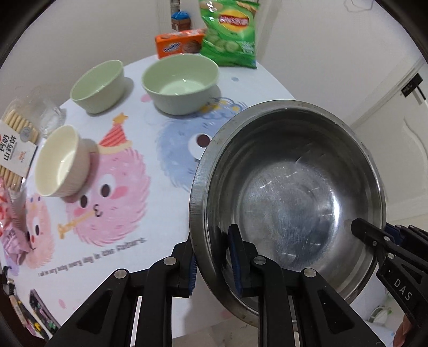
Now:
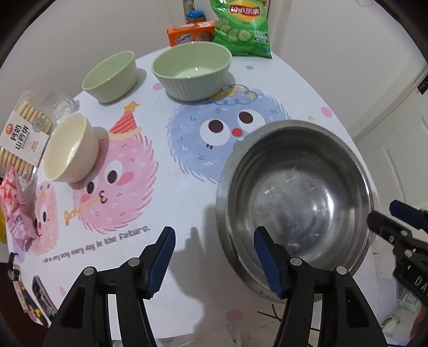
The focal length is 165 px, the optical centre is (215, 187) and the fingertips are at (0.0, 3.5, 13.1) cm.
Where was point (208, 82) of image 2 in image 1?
[197, 98]
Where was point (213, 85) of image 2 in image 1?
[200, 99]
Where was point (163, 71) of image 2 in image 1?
[152, 84]
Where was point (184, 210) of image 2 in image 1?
[178, 222]
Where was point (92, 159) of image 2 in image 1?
[84, 172]
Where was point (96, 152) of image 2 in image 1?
[87, 166]
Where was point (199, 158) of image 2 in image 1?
[189, 172]
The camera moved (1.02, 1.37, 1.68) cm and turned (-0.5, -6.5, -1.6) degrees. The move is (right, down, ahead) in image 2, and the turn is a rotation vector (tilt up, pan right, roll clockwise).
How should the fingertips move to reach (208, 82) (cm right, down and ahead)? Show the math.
Match in image 1: (197, 98)
Lens distortion: too large to triangulate
Estimated depth: about 17.9 cm
Right of the camera: about -0.9 cm
Down from the camera: about -13.5 cm
From the fingertips = (right, down, depth) - fingertips = (-0.9, -13.5, 17.9) - (0.0, 3.5, 13.1) = (-0.9, -17.0, 4.8) cm
Would the fingertips close on that exact spot? no
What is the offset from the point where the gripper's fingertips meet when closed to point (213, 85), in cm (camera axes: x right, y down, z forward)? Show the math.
Match in image 1: (200, 99)
Lens distortion: too large to triangulate
Estimated depth: about 19.1 cm
Right of the camera: about -0.3 cm
Down from the camera: about -13.9 cm
From the fingertips = (right, down, depth) - fingertips = (-0.3, -13.9, 19.1) - (0.0, 3.5, 13.1) = (-0.3, -17.4, 6.0) cm
Would the fingertips close on that exact spot? no
